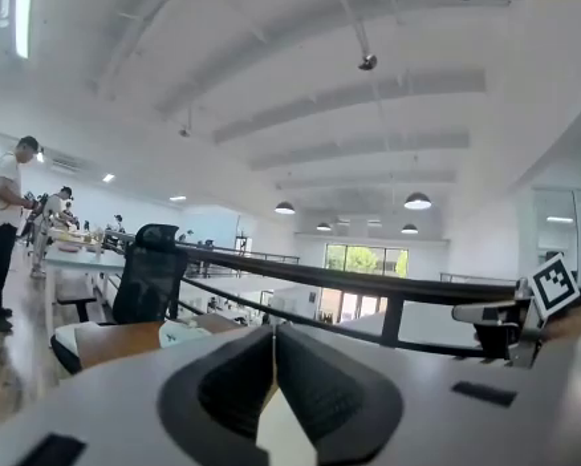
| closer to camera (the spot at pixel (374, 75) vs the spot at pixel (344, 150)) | spot at pixel (374, 75) |
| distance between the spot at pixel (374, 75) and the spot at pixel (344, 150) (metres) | 1.99 |
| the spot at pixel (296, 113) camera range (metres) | 3.34 |
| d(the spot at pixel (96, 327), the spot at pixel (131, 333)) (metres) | 0.13 |
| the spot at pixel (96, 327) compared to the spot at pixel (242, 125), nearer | spot at pixel (96, 327) |
